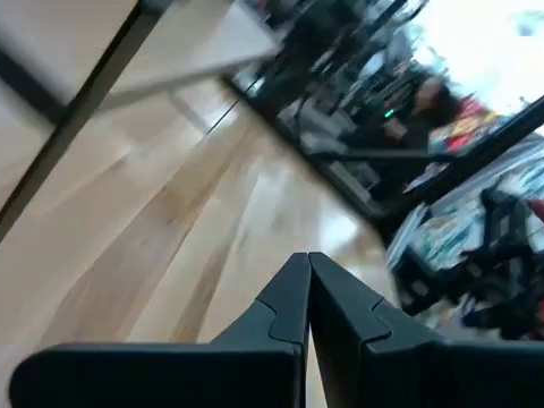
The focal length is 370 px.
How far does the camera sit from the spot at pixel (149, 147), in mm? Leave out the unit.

369

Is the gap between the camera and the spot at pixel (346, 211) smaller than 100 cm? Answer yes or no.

yes

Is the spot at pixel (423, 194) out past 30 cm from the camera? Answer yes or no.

yes

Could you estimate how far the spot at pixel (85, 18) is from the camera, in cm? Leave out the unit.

12.2

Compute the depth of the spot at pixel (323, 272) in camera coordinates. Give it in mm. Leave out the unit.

89

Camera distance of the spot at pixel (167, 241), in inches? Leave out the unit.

11.7

